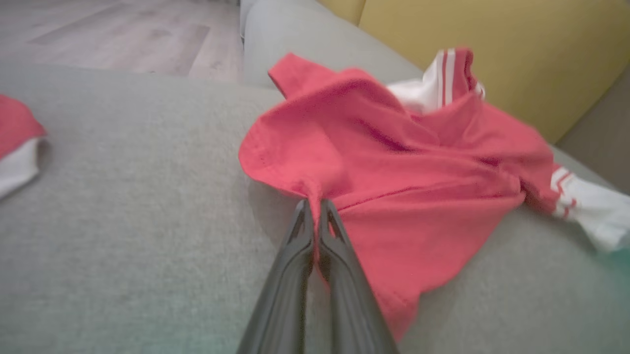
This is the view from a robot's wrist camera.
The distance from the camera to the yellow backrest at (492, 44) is 63 centimeters.
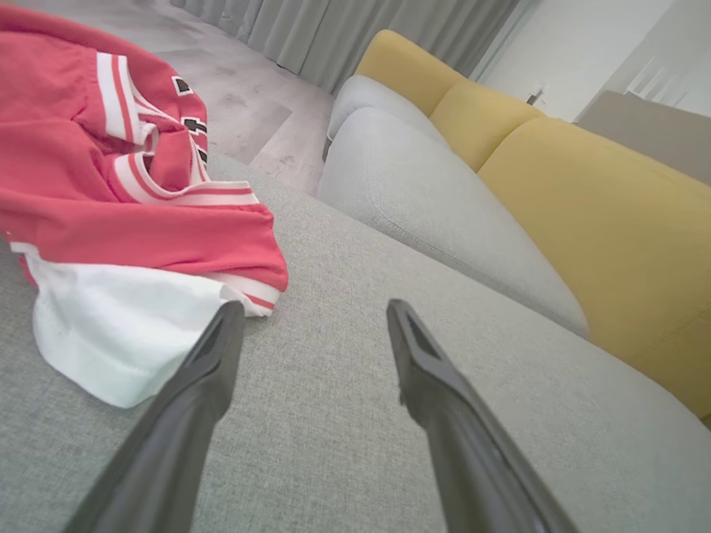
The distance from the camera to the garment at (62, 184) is 15 centimeters.
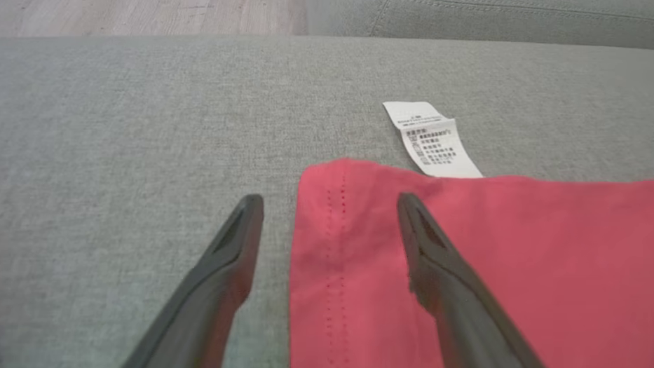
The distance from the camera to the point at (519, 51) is 24 centimeters.
